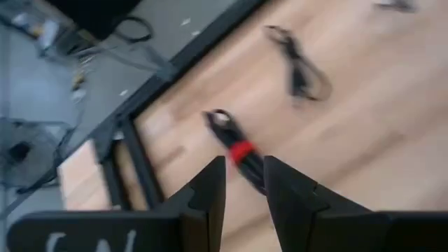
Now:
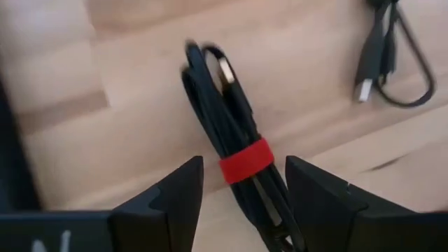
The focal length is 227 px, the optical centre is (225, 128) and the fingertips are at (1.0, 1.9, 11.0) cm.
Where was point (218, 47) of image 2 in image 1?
[222, 109]
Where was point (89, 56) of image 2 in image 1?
[174, 133]
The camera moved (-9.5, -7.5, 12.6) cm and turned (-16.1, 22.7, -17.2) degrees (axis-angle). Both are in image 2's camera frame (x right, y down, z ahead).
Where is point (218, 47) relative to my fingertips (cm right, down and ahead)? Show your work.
In image 1: (222, 109)
Lens distortion: small
Corrected for the turn = (222, 109) rotated by (16.1, -22.7, 17.2) degrees = (141, 22)
Parallax in x = 141 − 218 = -77 px
Pixels from centre = 141 − 225 = -84 px
Depth = (focal length × move right − pixels from centre × move ahead) ÷ parallax = (227 × (-9.5) − (-84) × 12.6) ÷ (-77) = (-2156.5 − (-1058.4)) ÷ (-77) = -1098.1 ÷ (-77) = 14.3 cm
Right of the camera = (x − centre x) × depth ÷ focal length = (218 − 225) × 14.3 ÷ 227 = -0.4 cm
Down from the camera = (y − centre y) × depth ÷ focal length = (47 − 128) × 14.3 ÷ 227 = -5.1 cm
Offset = (right, down, depth) − fingertips = (-0.4, -5.1, 14.3) − (1.0, 1.9, 11.0) = (-1.4, -7.0, 3.3) cm
Would closing now pinch that exact spot? no
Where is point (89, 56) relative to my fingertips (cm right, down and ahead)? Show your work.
In image 1: (174, 133)
Lens distortion: small
Corrected for the turn = (174, 133) rotated by (16.1, -22.7, 17.2) degrees = (71, 27)
Parallax in y = 27 − 56 = -29 px
Pixels from centre = 27 − 128 = -101 px
Depth = (focal length × move down − pixels from centre × move ahead) ÷ parallax = (227 × (-7.5) − (-101) × 12.6) ÷ (-29) = (-1702.5 − (-1272.6)) ÷ (-29) = -429.9 ÷ (-29) = 14.8 cm
Right of the camera = (x − centre x) × depth ÷ focal length = (89 − 225) × 14.8 ÷ 227 = -8.9 cm
Down from the camera = (y − centre y) × depth ÷ focal length = (56 − 128) × 14.8 ÷ 227 = -4.7 cm
Offset = (right, down, depth) − fingertips = (-8.9, -4.7, 14.8) − (1.0, 1.9, 11.0) = (-9.9, -6.6, 3.8) cm
Would closing now pinch that exact spot? no
